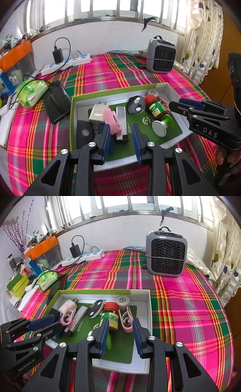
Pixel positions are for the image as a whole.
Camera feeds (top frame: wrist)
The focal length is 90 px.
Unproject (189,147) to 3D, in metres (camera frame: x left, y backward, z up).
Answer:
(-0.149, -0.140, -0.096)

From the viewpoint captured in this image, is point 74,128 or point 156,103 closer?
point 74,128

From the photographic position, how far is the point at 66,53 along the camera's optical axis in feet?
1.325

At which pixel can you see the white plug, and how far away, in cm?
[98, 113], 16.8 cm

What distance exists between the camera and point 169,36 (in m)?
0.446

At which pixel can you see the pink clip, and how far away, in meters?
(112, 120), 0.147 meters

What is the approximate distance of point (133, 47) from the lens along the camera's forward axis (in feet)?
1.571

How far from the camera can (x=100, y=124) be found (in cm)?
15.7

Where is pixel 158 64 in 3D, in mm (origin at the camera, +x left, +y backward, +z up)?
(-134, -287, 135)

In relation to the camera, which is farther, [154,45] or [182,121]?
[154,45]

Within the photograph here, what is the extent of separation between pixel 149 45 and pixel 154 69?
0.296 ft

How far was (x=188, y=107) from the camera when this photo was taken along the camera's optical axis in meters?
0.114

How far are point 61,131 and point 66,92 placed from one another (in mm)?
108

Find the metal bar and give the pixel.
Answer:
(121,120)

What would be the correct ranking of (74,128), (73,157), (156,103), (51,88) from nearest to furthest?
(73,157) < (74,128) < (156,103) < (51,88)

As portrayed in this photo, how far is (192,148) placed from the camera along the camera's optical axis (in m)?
0.136

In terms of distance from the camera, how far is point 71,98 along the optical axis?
0.218 meters

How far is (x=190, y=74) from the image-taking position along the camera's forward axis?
1.755ft

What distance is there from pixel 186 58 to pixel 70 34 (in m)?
0.700

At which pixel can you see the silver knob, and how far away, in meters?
[159, 128], 0.148 meters

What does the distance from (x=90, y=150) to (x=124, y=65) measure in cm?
34.9
